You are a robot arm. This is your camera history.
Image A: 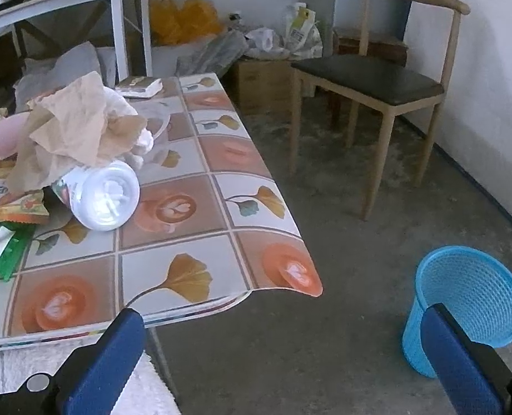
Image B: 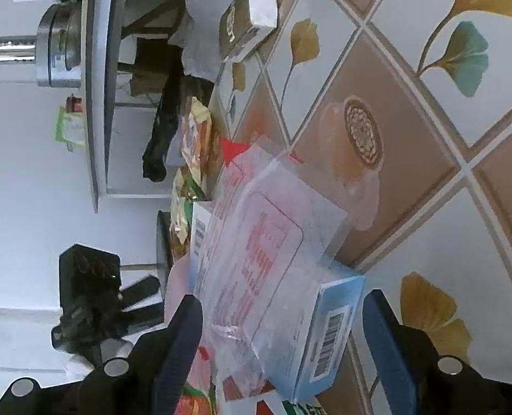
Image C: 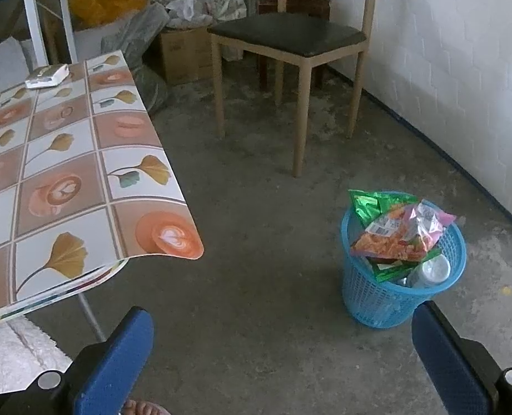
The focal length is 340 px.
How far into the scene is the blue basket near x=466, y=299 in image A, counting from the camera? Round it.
0.67 m

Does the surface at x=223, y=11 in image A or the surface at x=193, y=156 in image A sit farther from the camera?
the surface at x=223, y=11 in image A

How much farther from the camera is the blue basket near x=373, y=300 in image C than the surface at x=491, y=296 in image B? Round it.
0.52 m

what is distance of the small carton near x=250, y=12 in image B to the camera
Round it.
0.25 m

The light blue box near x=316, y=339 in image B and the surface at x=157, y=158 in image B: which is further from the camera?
the surface at x=157, y=158 in image B

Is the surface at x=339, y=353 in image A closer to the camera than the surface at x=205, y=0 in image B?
yep

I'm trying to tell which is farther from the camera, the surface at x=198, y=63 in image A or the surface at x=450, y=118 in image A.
the surface at x=198, y=63 in image A

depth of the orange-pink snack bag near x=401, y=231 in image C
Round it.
0.58 m

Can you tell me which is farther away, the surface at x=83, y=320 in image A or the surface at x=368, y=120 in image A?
the surface at x=368, y=120 in image A

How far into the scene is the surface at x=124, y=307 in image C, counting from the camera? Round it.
0.74 m

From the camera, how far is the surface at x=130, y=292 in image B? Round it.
0.30 m

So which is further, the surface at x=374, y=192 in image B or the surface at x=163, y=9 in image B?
the surface at x=163, y=9 in image B

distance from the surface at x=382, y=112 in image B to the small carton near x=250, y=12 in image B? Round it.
0.17 m

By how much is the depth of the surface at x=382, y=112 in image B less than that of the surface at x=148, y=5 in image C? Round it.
1.55 m

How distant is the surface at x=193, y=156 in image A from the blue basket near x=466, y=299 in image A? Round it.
0.69 m

